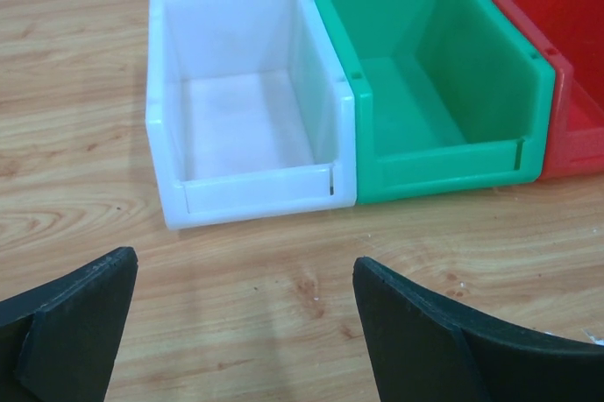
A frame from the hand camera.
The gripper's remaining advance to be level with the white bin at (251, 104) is 201 mm.
